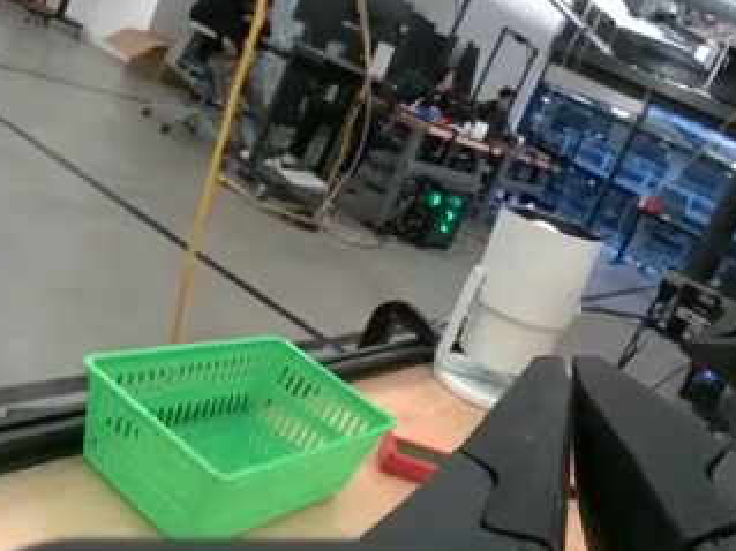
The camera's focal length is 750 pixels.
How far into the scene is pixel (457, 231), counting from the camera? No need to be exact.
15 feet
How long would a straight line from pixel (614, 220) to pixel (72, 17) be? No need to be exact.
14 feet
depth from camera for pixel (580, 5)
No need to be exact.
15 feet
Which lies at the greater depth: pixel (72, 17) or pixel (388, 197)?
Pixel (72, 17)
